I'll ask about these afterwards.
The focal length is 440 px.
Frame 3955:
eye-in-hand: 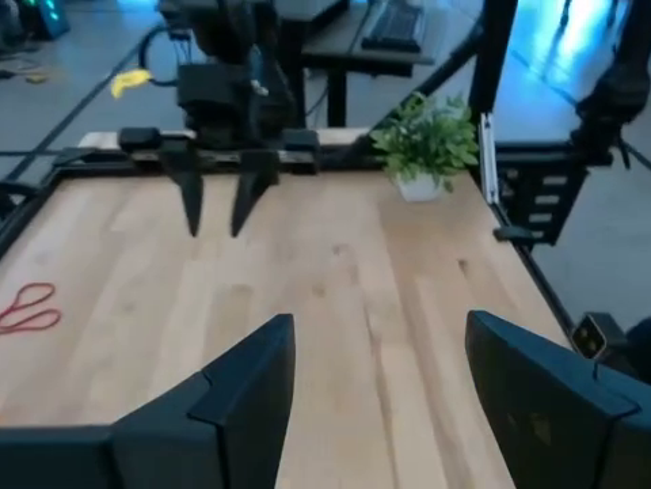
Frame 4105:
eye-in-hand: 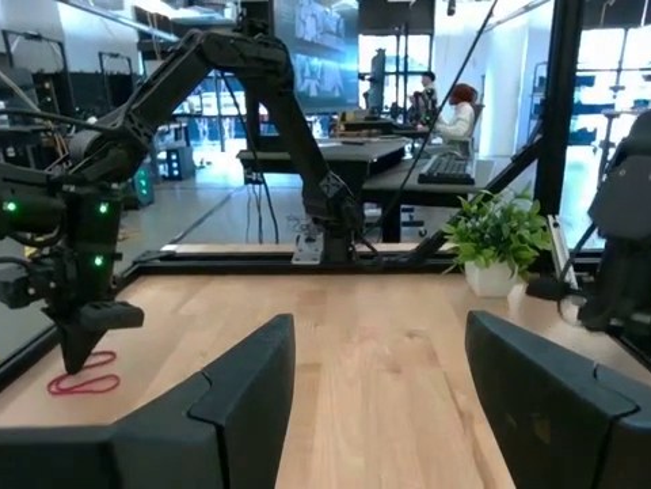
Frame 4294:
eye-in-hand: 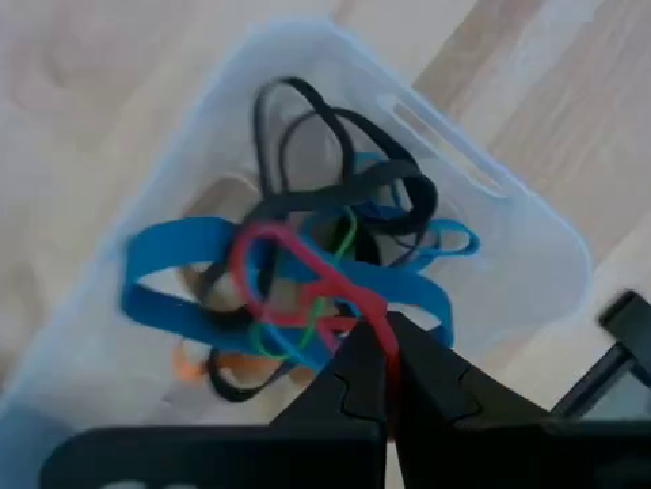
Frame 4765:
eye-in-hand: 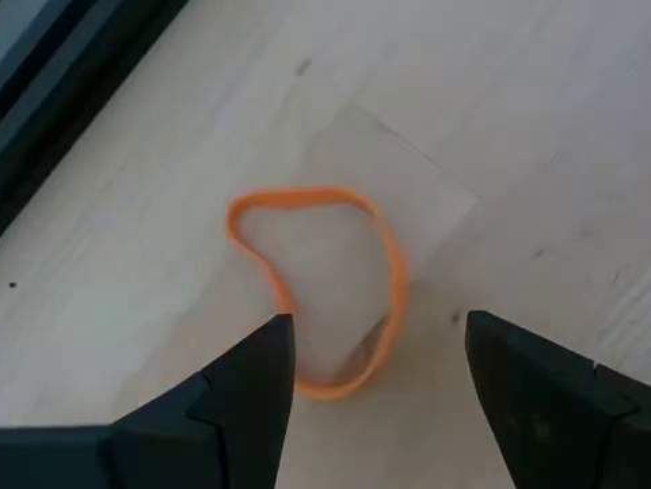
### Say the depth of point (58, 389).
Depth: 13.3 centimetres.

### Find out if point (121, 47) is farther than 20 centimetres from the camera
No.

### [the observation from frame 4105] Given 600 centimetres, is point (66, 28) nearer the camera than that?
Yes.

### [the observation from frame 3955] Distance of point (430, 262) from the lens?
It's about 60.3 centimetres away.

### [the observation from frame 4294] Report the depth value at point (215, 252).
About 14.8 centimetres from the camera.

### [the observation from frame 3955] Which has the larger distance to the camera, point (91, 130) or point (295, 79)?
It would be point (91, 130).

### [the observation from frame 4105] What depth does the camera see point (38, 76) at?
I'd estimate 431.3 centimetres.

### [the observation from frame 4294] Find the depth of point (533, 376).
Depth: 24.4 centimetres.

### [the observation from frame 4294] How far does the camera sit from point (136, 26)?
Approximately 18.6 centimetres.

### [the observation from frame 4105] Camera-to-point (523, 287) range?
Approximately 70.6 centimetres.

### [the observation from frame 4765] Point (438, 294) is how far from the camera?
That's 11.8 centimetres.

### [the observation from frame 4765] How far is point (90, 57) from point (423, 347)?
Roughly 12.5 centimetres in a straight line.

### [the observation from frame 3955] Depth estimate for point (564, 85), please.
Around 327.8 centimetres.

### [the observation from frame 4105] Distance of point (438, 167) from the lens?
131.9 centimetres.

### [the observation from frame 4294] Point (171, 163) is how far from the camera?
Estimated at 20.1 centimetres.

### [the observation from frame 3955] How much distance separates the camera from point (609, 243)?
I'd estimate 197.1 centimetres.

